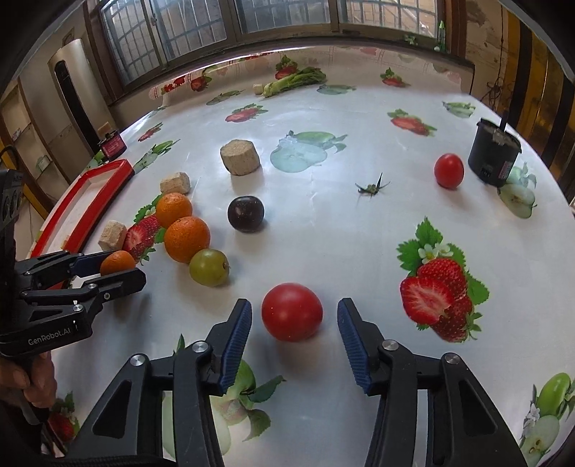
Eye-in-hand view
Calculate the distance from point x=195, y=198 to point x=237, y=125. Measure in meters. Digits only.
0.165
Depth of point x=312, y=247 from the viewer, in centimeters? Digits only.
15.4
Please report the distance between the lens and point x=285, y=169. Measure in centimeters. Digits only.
20.9
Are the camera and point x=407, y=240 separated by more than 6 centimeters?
yes
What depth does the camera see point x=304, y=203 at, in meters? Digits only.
0.178
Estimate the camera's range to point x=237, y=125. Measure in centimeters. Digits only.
29.3
